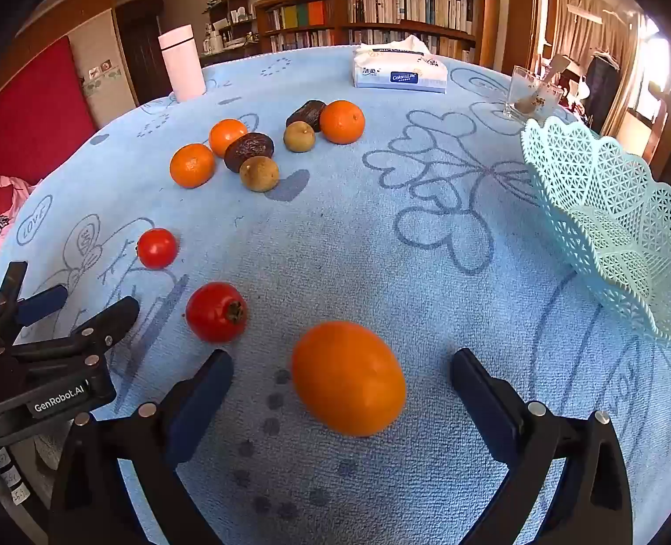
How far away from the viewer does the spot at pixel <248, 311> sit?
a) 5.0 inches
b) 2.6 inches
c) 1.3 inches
a
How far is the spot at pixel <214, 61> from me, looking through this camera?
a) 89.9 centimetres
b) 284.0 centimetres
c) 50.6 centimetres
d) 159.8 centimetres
d
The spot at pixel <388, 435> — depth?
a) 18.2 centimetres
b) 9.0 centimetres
b
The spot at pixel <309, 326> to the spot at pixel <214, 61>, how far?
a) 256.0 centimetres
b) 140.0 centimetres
a
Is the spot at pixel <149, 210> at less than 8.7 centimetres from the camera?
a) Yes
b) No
b
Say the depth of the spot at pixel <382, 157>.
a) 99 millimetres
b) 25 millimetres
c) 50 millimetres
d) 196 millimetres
d
